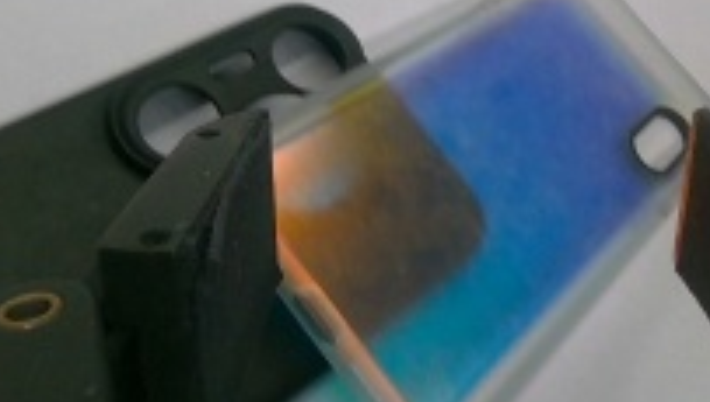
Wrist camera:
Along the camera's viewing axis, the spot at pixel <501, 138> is 0.20 m out.
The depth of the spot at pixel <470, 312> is 0.17 m.
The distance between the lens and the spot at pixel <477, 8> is 0.22 m.
